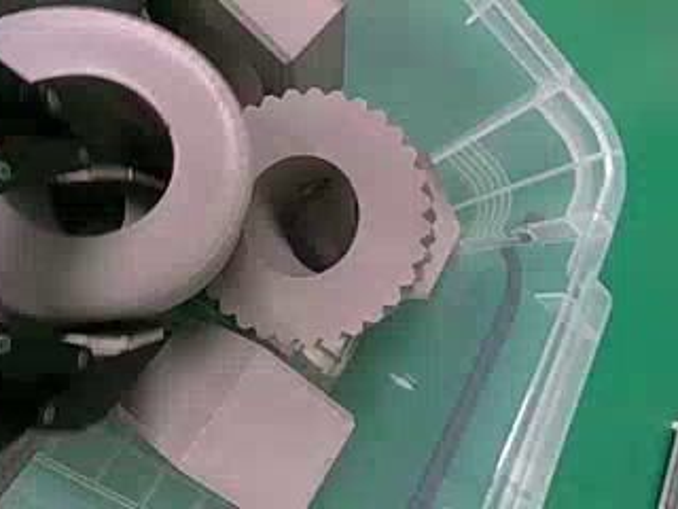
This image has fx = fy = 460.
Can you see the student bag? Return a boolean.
false
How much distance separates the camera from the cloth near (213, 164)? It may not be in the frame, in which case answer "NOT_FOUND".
NOT_FOUND
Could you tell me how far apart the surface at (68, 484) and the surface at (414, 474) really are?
15.8 centimeters
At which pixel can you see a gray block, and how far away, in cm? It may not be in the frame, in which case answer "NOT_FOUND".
(272, 433), 16.7 centimeters
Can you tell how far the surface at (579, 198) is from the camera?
20.8 centimeters
